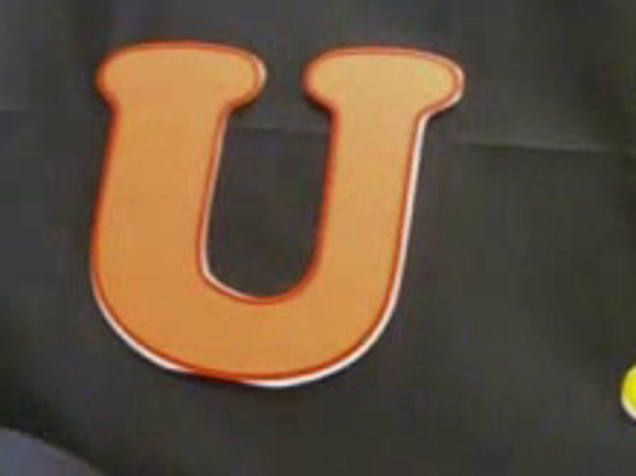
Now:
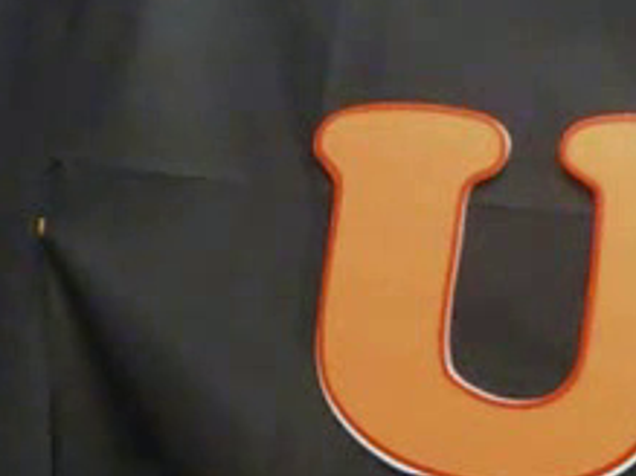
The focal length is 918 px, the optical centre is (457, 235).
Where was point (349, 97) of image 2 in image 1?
[131, 38]
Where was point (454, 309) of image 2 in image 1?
[210, 219]
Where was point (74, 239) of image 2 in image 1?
out of view
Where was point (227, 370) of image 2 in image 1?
[13, 284]
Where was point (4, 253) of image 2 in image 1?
out of view
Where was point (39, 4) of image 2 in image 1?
out of view
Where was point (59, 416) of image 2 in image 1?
out of view
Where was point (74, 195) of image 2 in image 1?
out of view
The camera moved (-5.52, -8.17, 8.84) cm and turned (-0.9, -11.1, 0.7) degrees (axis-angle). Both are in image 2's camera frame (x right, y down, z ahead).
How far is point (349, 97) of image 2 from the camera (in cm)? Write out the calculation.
Same point in image 1: (131, 38)
Lens distortion: too large to triangulate
Depth ≈ 70.9 cm
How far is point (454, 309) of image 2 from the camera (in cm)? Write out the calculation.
Same point in image 1: (210, 219)
Lens distortion: too large to triangulate
Depth ≈ 64.7 cm
